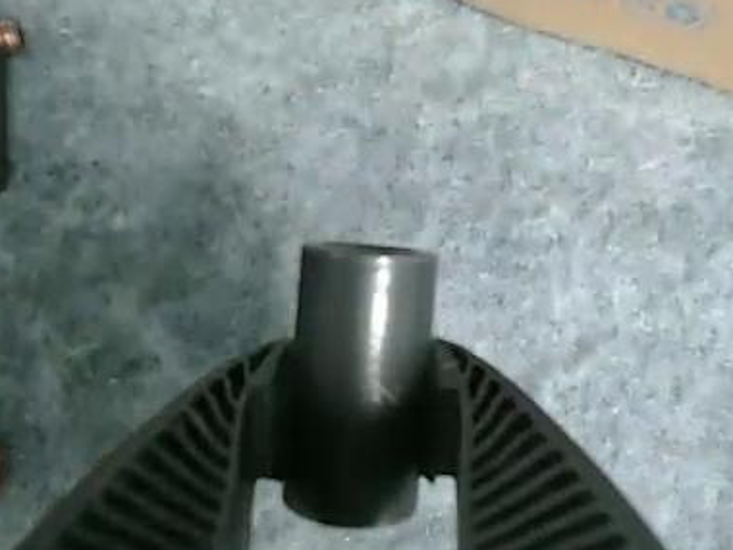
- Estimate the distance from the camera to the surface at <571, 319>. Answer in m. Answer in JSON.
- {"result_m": 0.194}
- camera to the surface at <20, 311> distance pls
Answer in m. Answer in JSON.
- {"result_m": 0.192}
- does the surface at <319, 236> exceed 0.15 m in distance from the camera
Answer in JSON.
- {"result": true}
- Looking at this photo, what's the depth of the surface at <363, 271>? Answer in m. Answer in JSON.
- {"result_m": 0.115}
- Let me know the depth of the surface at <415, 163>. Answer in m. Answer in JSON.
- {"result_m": 0.204}
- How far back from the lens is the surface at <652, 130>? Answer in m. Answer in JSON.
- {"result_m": 0.208}
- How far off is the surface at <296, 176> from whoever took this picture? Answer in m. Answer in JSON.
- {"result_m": 0.202}
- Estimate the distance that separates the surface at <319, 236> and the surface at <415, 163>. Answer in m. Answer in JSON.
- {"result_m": 0.029}
